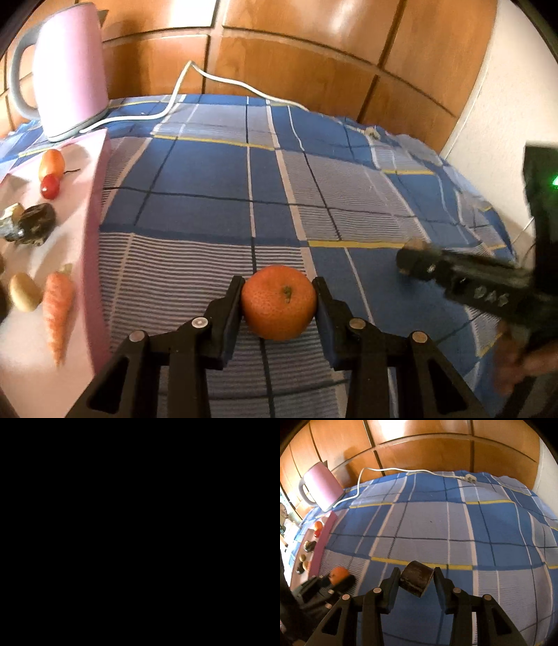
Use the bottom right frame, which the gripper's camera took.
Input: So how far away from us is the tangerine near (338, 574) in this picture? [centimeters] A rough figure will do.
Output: 12 centimeters.
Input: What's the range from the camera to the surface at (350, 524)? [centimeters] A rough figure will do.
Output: 24 centimeters.
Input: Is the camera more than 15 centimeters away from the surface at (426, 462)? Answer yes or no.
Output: Yes.
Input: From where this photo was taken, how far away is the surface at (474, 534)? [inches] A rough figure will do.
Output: 6 inches.
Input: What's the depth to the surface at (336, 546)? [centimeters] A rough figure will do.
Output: 20 centimeters.
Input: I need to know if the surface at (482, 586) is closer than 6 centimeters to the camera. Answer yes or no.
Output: No.
